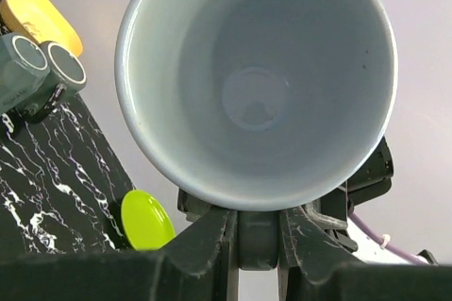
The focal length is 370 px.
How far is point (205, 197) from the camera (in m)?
0.114
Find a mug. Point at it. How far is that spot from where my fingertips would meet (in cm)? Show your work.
Where the fingertips would meet: pixel (260, 198), depth ≈ 14.9 cm
Mug: pixel (257, 48), depth ≈ 14.8 cm
Ahead = object depth − fingertip depth = 14.8 − 14.9 = -0.1 cm
Right of the fingertips ≈ -0.1 cm
Down from the fingertips ≈ -6.0 cm
Distance = √(ahead² + right² + down²) = √((-0.1)² + (-0.1)² + (-6.0)²) = 6.0 cm
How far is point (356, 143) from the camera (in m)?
0.126
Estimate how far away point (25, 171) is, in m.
0.493
